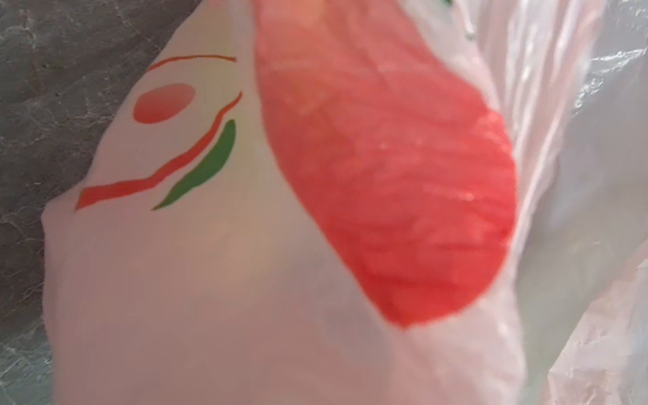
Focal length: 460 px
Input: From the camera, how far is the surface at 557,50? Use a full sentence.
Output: Along the camera's viewing axis, the surface at 557,50 is 5.0 cm out.
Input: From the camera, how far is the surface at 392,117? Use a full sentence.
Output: Along the camera's viewing axis, the surface at 392,117 is 5.1 cm out.
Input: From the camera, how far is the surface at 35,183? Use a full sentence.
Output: Along the camera's viewing axis, the surface at 35,183 is 25.7 cm out.
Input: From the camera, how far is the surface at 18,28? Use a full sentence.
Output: Along the camera's viewing axis, the surface at 18,28 is 26.1 cm out.
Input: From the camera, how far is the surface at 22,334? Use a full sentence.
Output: Along the camera's viewing axis, the surface at 22,334 is 25.2 cm out.
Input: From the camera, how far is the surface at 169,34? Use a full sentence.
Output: Along the camera's viewing axis, the surface at 169,34 is 26.9 cm out.
